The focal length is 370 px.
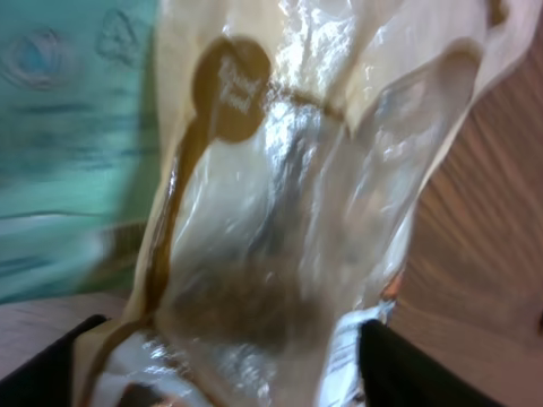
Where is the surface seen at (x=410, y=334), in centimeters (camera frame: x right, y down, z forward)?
(8.0, 7.6, 21.9)

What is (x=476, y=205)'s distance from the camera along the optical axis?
8.08 inches

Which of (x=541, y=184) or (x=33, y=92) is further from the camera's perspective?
(x=541, y=184)

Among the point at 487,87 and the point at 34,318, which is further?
the point at 487,87

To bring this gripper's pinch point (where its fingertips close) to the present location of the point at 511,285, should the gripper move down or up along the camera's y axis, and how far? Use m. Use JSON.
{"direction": "down", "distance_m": 0.022}

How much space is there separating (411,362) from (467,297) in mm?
196

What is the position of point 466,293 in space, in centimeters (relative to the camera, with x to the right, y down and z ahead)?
(12.1, 5.6, 23.6)

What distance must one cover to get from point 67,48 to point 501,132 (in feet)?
0.655

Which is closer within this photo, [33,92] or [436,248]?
[33,92]

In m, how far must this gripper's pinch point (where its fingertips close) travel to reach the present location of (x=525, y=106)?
0.189

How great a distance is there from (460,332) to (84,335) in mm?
251

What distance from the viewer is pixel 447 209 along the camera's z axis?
19.2cm

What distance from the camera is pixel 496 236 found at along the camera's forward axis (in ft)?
0.751

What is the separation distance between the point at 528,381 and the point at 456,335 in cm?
18.2

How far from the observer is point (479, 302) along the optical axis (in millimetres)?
250

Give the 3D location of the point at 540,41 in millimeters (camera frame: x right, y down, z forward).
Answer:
(127, -77, 182)

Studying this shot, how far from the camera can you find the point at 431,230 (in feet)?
0.630

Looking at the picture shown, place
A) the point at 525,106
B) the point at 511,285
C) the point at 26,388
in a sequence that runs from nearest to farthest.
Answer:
the point at 26,388
the point at 525,106
the point at 511,285

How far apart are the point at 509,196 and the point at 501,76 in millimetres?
76

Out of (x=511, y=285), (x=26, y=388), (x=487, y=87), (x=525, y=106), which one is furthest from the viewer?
(x=511, y=285)

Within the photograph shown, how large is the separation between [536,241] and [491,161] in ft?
0.338

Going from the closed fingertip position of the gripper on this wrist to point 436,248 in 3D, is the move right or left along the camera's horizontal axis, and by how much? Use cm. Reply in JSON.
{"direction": "right", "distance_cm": 9.4}

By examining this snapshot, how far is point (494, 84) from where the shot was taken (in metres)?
0.175

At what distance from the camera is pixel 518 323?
0.298 m

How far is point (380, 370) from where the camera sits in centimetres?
8.3

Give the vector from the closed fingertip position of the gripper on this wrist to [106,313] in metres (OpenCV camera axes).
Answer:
(-0.047, 0.002, 0.022)

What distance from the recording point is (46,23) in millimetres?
64
